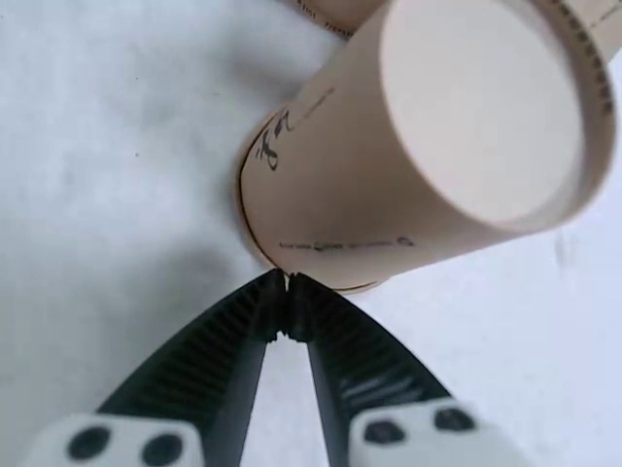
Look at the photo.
[request] Report the depth value at pixel (113, 362).
A) 27.6 cm
B) 6.9 cm
C) 54.9 cm
D) 13.8 cm
[reply] D
[request] How much distance lies between pixel (161, 251) and pixel (73, 229), point to point?
A) 1.4 cm
B) 2.8 cm
C) 5.5 cm
[reply] B
[request] what is distance of pixel (86, 289) to the camera
A) 13.9 cm
B) 8.3 cm
[reply] A
[request] What's the distance to pixel (161, 251) from the camera position?
A) 9.3 cm
B) 23.4 cm
C) 37.1 cm
D) 14.8 cm
[reply] D
[request] Can you tell how far pixel (233, 192) is from the camera?
A) 7.9 cm
B) 32.6 cm
C) 16.0 cm
[reply] C
